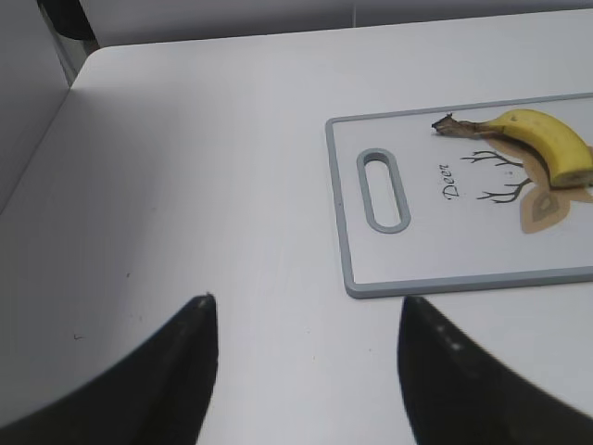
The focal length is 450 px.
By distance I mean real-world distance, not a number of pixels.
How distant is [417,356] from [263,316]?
28.3 centimetres

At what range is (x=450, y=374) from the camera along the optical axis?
0.08 metres

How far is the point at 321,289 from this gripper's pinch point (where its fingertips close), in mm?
268

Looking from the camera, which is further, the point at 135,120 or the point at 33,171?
the point at 135,120

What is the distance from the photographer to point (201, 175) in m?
0.49

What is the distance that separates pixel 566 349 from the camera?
33.7cm

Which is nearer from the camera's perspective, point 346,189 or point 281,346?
point 281,346

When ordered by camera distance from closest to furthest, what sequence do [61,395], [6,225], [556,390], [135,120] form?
[556,390]
[61,395]
[6,225]
[135,120]

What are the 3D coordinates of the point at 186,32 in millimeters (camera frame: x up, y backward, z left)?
(268, -702, 172)

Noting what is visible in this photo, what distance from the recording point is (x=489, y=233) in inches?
15.82

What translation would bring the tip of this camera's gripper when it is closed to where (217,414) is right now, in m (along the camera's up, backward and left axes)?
(-0.115, -0.208, 0.061)

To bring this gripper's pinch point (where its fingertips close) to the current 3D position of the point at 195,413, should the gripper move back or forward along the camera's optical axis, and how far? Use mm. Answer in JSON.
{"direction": "back", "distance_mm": 19}

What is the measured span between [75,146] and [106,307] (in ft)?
0.77

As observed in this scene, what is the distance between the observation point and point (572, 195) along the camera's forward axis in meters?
0.42

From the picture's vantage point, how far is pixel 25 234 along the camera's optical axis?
0.45m

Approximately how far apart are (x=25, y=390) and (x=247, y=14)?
557 millimetres

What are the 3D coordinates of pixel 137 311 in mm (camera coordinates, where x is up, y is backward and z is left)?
(-87, -388, 137)

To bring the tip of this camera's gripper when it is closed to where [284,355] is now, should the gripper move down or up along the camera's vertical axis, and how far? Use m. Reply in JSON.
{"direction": "down", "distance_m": 0.081}

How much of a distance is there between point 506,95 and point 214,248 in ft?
1.22

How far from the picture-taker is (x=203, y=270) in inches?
16.08

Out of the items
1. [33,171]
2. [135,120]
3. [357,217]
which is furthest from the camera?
[135,120]

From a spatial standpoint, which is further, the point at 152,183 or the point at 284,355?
the point at 152,183

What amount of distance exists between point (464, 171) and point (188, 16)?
1.553 ft

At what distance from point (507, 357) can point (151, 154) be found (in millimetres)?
404

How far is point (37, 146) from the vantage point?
538mm

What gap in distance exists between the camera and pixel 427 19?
688 mm

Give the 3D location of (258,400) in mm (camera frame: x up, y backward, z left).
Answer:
(-140, -331, 29)
